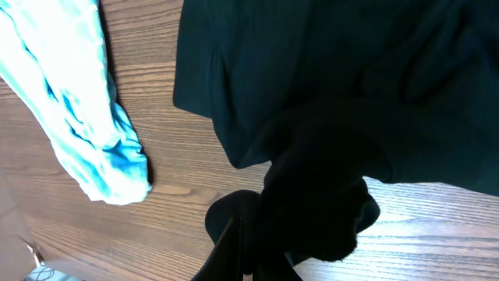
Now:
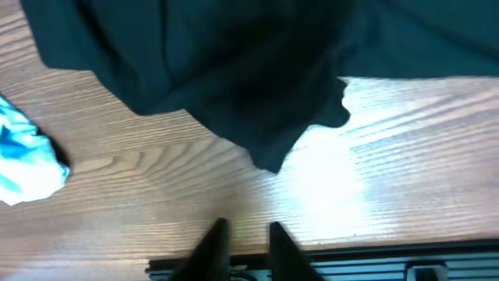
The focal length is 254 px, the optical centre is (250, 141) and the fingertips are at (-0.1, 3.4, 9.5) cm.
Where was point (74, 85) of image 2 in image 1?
[186, 123]
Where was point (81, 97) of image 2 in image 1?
[187, 134]
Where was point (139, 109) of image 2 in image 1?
[235, 162]
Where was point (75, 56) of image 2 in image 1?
[205, 105]
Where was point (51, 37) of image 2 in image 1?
[193, 87]
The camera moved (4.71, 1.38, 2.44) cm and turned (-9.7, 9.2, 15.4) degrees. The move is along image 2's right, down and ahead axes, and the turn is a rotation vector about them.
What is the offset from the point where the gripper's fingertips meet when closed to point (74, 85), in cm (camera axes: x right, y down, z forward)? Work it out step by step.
In image 1: (186, 123)
Lens distortion: small
Without the rotation = (186, 123) rotated by (9.7, -9.2, -15.4) degrees = (130, 102)
Parallax in x = 130 - 74 = 56 px
Pixels from centre = 130 - 250 = -120 px
Depth = (focal length × move right - pixels from centre × move ahead) / parallax = (254 × 4.71 - (-120) × 2.44) / 56 = (1196.34 - (-292.8)) / 56 = 1489.14 / 56 = 26.6 cm
Right of the camera ≈ -18.7 cm
Down from the camera ≈ -5.9 cm
Offset = (right, down, depth) - fingertips = (-18.7, -5.9, 26.6) - (-0.1, 3.4, 9.5) = (-18.6, -9.3, 17.1) cm
Between the fingers? no
